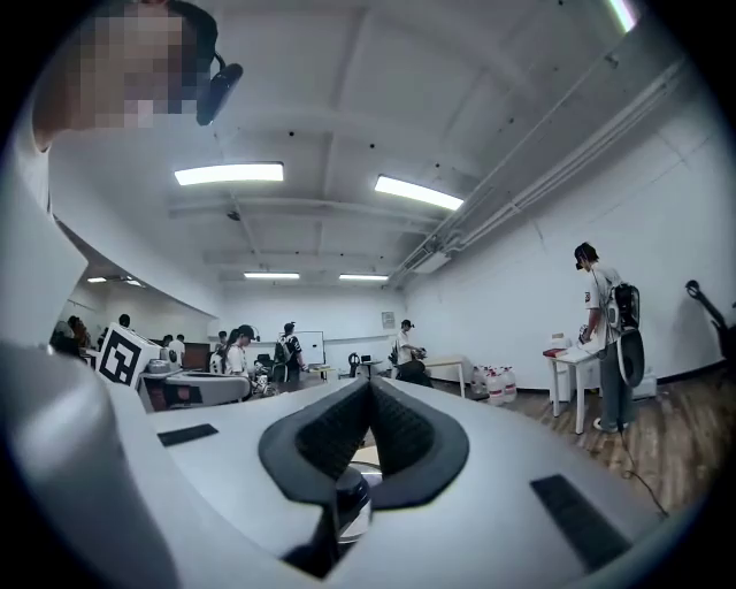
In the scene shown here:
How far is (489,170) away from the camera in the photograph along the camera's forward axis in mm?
2310

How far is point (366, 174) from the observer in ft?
7.942

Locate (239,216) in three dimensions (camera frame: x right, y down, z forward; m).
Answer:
(-1.697, -0.990, 1.824)

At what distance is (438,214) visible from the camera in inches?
129.03

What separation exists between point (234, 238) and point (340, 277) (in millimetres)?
2601

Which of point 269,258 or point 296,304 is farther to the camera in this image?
point 296,304

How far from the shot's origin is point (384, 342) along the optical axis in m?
5.380

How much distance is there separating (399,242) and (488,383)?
3.430 meters

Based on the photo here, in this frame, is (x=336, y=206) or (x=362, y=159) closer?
(x=362, y=159)

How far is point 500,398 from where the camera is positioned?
2100 mm

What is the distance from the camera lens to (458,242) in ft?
9.901

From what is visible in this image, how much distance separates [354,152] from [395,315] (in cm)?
473.7

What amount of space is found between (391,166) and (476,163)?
1.465 metres

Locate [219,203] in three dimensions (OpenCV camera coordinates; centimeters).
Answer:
(-249.4, -148.4, 211.2)

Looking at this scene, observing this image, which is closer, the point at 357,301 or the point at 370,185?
the point at 370,185

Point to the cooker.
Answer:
[355,497]

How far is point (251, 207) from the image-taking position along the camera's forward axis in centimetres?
245.4

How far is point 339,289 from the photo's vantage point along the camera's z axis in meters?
5.401
